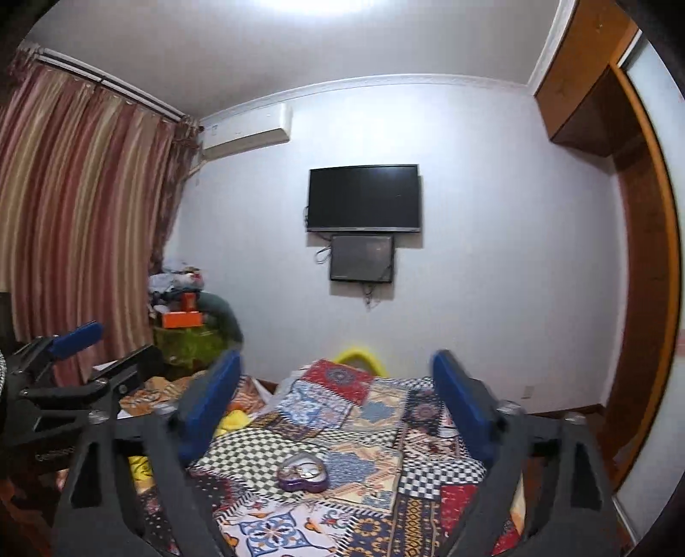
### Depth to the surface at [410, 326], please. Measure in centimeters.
158.8

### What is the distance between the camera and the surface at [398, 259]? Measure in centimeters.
160.2

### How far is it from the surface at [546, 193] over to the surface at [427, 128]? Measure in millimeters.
947

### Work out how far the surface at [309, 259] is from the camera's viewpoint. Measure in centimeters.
177.1

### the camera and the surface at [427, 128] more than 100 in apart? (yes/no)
no

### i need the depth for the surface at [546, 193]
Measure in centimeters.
128.6

